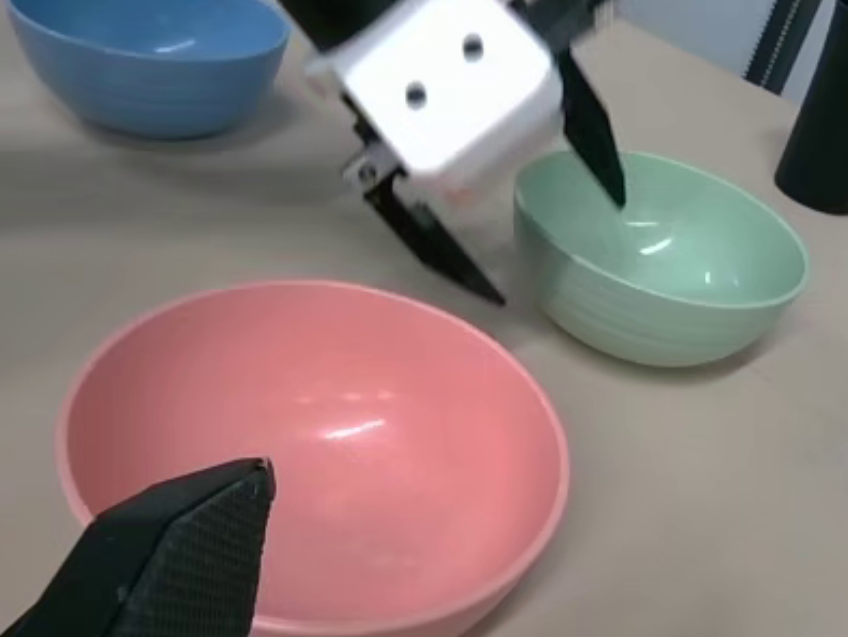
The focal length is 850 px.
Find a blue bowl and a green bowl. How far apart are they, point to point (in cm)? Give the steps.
Blue bowl: pixel (137, 70), depth: about 37.3 cm
Green bowl: pixel (659, 262), depth: about 40.2 cm
Offset in the image plane: about 24.9 cm
Depth offset = 40.2 - 37.3 = 2.9 cm
Distance = sqrt(offset in the image plane^2 + depth offset^2) = sqrt(24.9^2 + 2.9^2) = 25.1 cm
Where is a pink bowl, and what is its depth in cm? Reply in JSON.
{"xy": [415, 445], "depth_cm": 28.3}
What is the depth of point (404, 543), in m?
0.261
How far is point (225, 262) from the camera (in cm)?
35.7
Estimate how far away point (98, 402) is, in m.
0.216
